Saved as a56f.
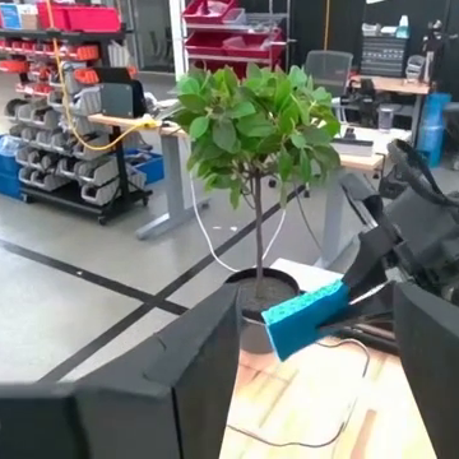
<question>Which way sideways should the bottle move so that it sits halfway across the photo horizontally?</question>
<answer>Left</answer>
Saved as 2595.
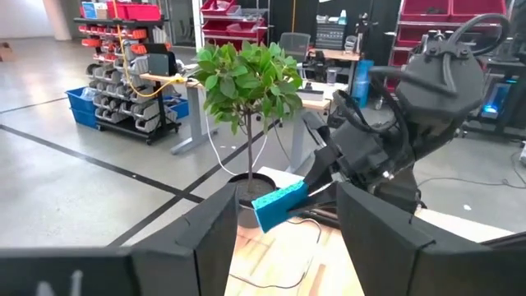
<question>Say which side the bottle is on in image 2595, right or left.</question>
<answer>Right</answer>
